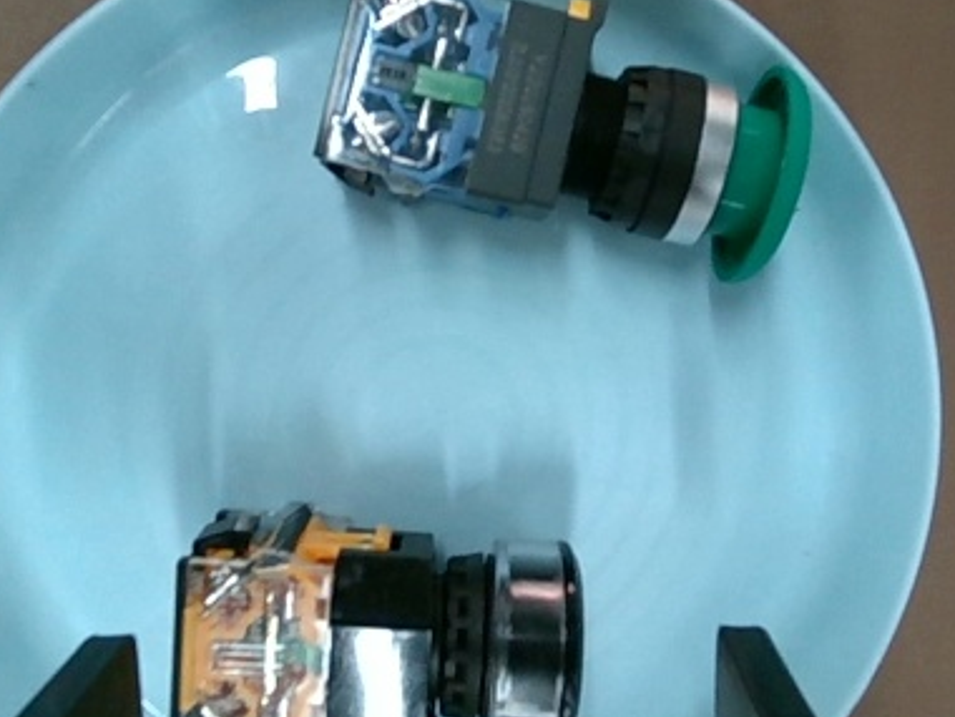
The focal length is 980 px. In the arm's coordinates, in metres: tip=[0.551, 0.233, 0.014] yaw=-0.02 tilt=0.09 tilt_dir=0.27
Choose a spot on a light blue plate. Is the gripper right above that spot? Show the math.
Light blue plate: pixel (154, 323)
Where the gripper would land: (434, 650)
Error right in the image ≈ -0.050 m
Error up in the image ≈ 0.054 m
Image right, in the arm's axes = (cos(yaw), sin(yaw)) = (cos(-0.02), sin(-0.02)) = (1.000, -0.020)
Image up, in the arm's axes = (-sin(yaw), cos(yaw)) = (0.020, 1.000)
Move = error right · image right + error up · image up = -0.050 · (1.000, -0.020) + 0.054 · (0.020, 1.000) = (-0.049, 0.055) m
Goal = tip + move = (0.551, 0.233) + (-0.049, 0.055) = (0.502, 0.288) m
Length of the move = √((-0.049)² + 0.055²) = 0.074 m
Lined up (within 0.02 m)? 0.074 ≥ 0.02, so no
